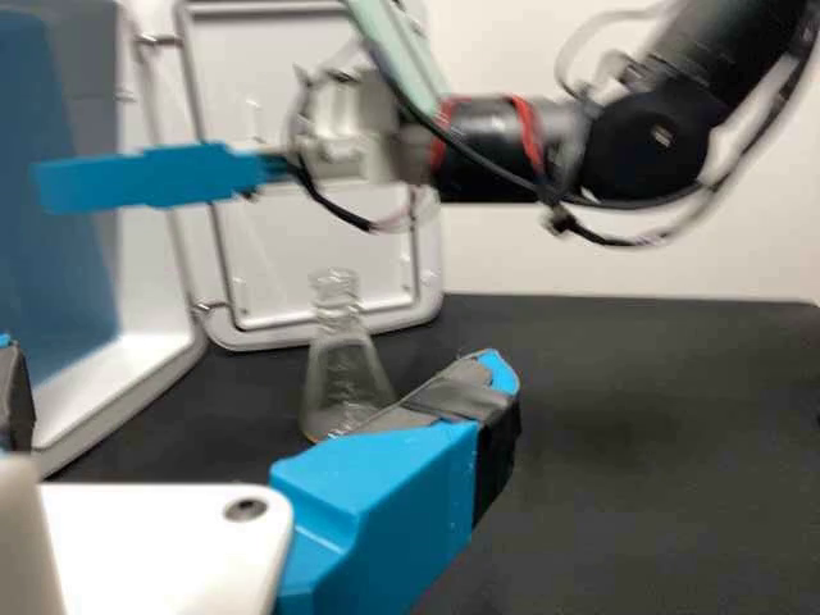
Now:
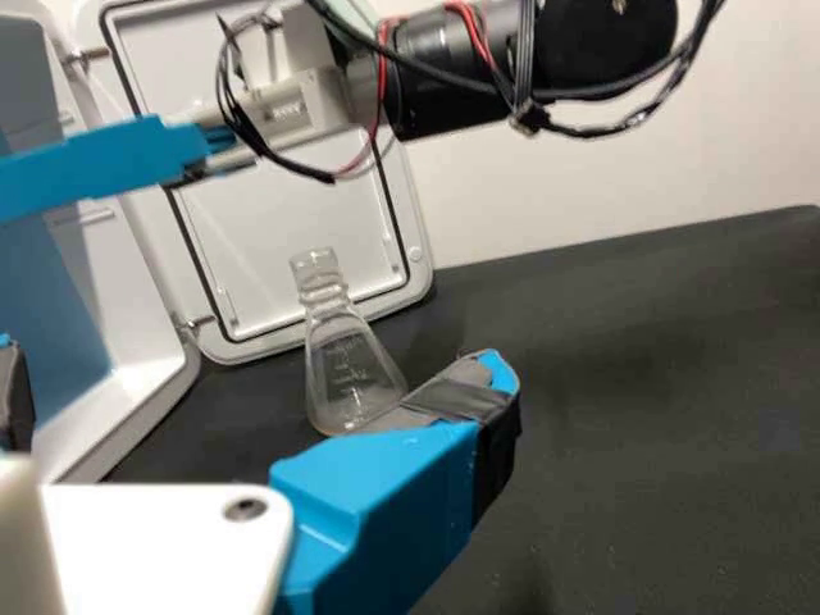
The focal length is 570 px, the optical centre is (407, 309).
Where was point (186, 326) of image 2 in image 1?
[197, 307]
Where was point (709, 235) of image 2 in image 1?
[707, 312]
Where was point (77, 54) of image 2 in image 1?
[147, 38]
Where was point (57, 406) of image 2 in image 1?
[61, 363]
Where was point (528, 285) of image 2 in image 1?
[528, 328]
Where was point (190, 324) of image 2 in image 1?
[202, 306]
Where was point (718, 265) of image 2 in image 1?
[709, 346]
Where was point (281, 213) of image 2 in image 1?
[308, 217]
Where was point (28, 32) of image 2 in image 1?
[104, 10]
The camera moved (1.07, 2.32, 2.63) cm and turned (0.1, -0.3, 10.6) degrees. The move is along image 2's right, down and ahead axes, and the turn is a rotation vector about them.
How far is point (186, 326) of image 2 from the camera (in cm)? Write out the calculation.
In image 1: (197, 307)
Lens distortion: small
Corrected for the turn = (197, 307) rotated by (-0.1, 0.3, -10.6) degrees = (204, 346)
Shift in y = 346 - 326 = 20 px
Pixels from centre = 346 - 309 = 37 px
Depth = (focal length × move down - pixels from centre × move ahead) / shift = (570 × 2.32 - 37 × 2.63) / 20 = (1322.4 - 97.31) / 20 = 1225.09 / 20 = 61.3 cm
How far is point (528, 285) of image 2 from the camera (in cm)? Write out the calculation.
In image 1: (528, 328)
Lens distortion: small
Corrected for the turn = (528, 328) rotated by (-0.1, 0.3, -10.6) degrees = (533, 306)
Shift in y = 306 - 285 = 21 px
Pixels from centre = 306 - 309 = -3 px
Depth = (focal length × move down - pixels from centre × move ahead) / shift = (570 × 2.32 - (-3) × 2.63) / 21 = (1322.4 - (-7.89)) / 21 = 1330.29 / 21 = 63.3 cm
